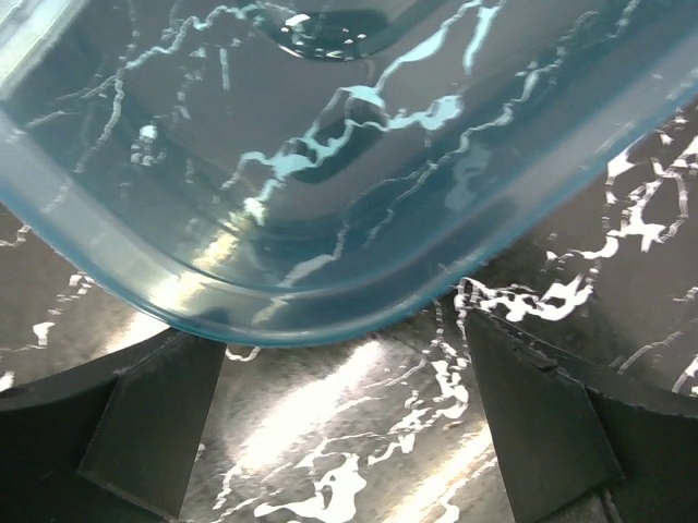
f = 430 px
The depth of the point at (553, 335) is 21 cm.
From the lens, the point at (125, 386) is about 8 cm away.
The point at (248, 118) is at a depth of 19 cm.
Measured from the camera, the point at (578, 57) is 19 cm away.
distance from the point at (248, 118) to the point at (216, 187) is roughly 3 cm
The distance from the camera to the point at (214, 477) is 21 cm.
